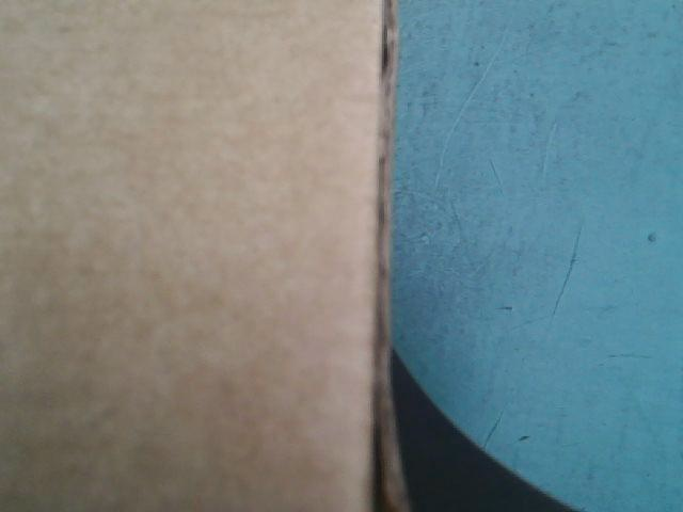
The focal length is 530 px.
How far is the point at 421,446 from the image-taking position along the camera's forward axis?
0.248 ft

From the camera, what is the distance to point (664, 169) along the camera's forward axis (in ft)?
0.808

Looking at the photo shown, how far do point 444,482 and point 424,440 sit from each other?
12 millimetres

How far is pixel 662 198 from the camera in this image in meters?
0.244

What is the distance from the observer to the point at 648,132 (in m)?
0.250

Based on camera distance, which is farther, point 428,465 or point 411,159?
point 411,159

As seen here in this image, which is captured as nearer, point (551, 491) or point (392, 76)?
point (551, 491)

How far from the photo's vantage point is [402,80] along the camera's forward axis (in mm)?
264

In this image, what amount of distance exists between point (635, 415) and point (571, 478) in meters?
0.039

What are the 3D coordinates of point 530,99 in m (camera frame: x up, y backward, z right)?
(0.064, -0.257, 0.092)

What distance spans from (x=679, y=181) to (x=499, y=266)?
0.091 metres

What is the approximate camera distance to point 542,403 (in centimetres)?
23.2

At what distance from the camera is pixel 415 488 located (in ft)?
0.212

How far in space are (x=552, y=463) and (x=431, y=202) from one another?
125 mm

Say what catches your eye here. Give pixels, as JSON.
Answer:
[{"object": "box", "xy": [192, 256]}]

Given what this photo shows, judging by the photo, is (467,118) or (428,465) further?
(467,118)

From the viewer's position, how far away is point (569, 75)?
258 millimetres

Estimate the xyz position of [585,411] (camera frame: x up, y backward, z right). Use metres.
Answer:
(-0.078, -0.230, 0.106)
